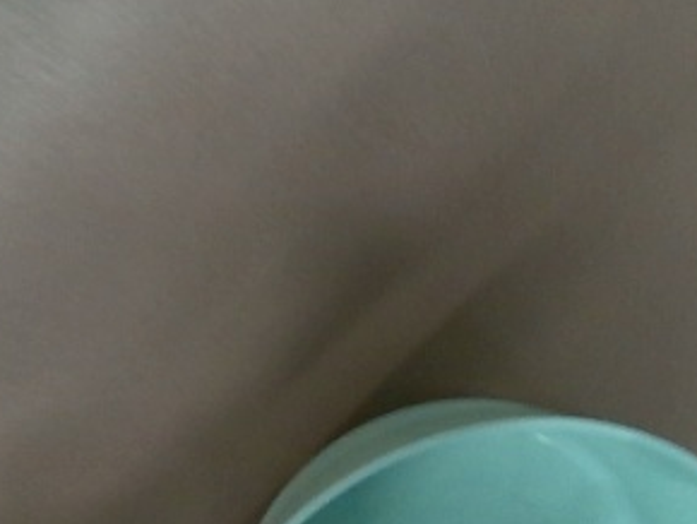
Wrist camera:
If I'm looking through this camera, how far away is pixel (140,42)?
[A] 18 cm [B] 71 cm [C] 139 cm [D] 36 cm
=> [A]
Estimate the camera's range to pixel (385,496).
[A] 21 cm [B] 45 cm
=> [A]
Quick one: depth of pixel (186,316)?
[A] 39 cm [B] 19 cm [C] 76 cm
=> [B]
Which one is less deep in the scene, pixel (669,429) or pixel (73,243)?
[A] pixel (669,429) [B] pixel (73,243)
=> [B]
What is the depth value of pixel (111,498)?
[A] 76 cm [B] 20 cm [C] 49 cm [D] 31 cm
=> [B]
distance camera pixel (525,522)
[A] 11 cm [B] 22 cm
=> [B]
